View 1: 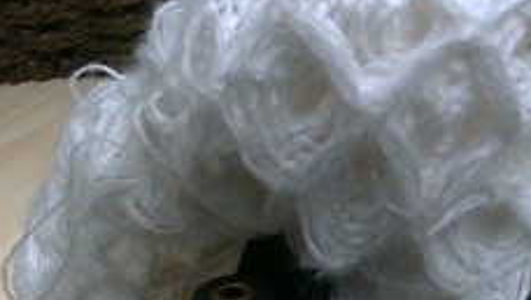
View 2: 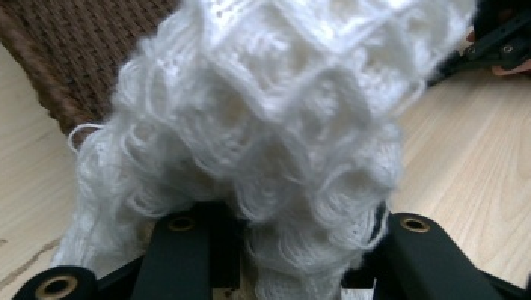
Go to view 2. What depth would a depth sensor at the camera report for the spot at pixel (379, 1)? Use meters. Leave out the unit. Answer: 0.056
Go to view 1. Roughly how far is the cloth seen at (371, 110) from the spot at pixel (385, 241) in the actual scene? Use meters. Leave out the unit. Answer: 0.017
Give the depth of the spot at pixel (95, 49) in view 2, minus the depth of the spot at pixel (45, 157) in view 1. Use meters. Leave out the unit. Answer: 0.102
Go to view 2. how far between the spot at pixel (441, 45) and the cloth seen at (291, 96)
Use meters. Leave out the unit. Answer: 0.031
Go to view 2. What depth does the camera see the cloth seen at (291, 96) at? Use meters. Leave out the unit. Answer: 0.055
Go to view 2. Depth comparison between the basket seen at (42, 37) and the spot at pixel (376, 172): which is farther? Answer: basket seen at (42, 37)
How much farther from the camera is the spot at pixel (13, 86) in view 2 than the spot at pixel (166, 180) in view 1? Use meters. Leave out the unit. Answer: 0.184
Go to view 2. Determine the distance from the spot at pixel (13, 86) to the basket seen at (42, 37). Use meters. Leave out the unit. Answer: 0.060
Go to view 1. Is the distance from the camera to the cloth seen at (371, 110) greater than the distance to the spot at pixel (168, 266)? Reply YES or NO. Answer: NO.
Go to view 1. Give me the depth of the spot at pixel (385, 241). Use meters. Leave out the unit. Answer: 0.060
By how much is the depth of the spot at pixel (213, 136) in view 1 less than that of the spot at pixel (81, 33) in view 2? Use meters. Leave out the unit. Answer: 0.228
